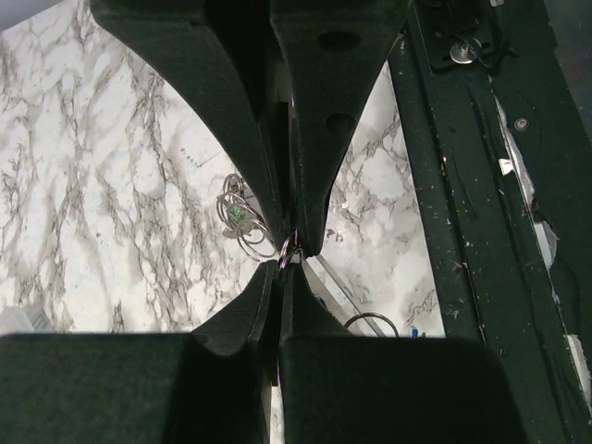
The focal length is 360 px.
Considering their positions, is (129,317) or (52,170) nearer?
(129,317)

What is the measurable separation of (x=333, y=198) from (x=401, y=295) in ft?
0.403

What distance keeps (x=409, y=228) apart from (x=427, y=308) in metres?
0.079

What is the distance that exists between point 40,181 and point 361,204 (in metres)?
0.504

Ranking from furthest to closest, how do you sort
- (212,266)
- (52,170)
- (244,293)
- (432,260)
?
(52,170)
(212,266)
(432,260)
(244,293)

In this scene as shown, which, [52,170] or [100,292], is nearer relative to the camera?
[100,292]

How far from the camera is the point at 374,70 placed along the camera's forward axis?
0.071 metres

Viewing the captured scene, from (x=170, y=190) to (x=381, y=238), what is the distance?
276mm

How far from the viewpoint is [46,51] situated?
630 mm

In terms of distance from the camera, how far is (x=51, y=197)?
1.780ft

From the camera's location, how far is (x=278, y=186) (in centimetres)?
12.1

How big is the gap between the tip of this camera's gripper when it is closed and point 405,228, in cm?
23.9

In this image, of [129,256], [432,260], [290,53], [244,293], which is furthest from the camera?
[129,256]

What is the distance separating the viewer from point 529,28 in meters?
0.358

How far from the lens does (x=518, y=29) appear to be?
362 mm

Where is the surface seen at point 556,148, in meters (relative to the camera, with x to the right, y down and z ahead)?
(0.235, -0.071, 0.327)

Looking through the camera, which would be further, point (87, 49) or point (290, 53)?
point (87, 49)

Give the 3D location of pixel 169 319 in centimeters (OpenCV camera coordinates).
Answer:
(-15.3, 11.0, 42.7)

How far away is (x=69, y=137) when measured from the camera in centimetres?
55.8

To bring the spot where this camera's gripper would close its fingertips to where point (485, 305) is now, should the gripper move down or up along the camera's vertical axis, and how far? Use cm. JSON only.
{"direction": "down", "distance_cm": 5.2}

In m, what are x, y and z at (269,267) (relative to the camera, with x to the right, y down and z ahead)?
(-0.011, 0.016, 0.140)

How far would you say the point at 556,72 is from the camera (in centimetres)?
34.1

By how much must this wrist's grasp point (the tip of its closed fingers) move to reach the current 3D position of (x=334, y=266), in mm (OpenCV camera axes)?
(43, 23, 225)

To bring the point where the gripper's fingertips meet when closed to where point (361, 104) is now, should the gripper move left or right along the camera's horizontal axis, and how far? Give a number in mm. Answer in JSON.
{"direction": "right", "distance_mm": 21}

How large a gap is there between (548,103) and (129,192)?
0.496 meters

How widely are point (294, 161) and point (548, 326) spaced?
0.302 m

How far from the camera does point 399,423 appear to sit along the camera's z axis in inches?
1.17
